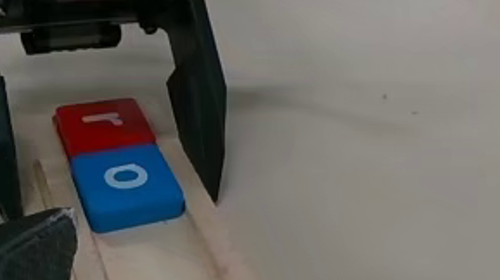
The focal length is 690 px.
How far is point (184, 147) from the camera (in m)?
0.254
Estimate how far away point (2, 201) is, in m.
0.213
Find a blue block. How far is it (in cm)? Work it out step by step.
Pixel: (127, 185)
Edges: (80, 196), (173, 176)
Size in the image = √((173 - 80)² + (196 - 176)²) = 95 px
Physical size ≈ 3.2 cm
Depth = focal length · physical size / size in the image = 690 · 3.2 / 95 = 23.2 cm
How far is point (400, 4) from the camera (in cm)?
40.0
